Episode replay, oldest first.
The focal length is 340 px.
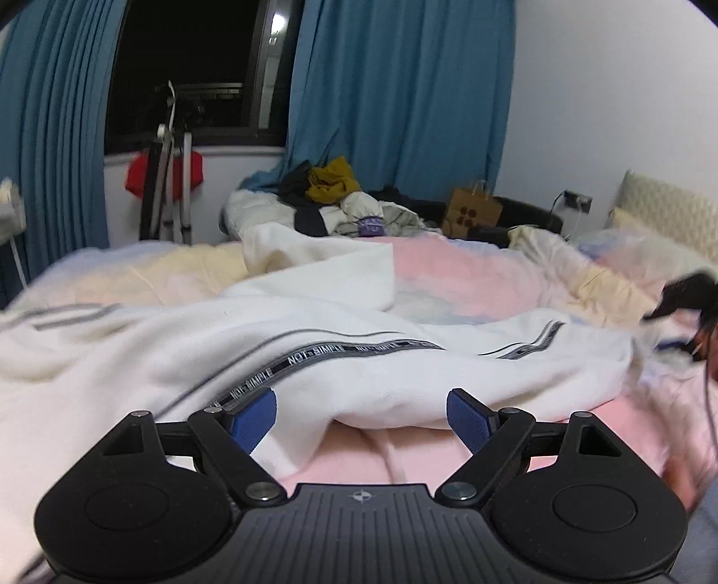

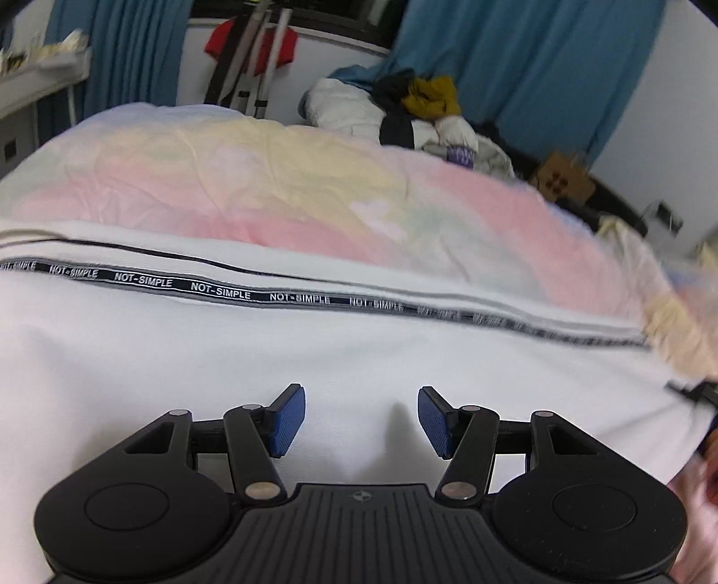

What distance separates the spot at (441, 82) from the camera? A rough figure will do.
approximately 1.1 m
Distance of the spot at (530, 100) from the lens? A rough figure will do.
approximately 1.3 m
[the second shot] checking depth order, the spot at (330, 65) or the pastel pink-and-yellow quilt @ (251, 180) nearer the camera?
the pastel pink-and-yellow quilt @ (251, 180)
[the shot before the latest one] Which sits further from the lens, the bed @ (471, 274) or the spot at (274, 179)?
the spot at (274, 179)
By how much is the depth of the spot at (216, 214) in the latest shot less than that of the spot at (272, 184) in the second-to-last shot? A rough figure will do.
1.1 m
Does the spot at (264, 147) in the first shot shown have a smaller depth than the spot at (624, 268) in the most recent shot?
no
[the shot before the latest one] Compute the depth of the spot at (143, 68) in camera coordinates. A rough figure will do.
approximately 1.1 m
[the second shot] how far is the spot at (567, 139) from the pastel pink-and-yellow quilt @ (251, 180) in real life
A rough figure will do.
approximately 1.9 m
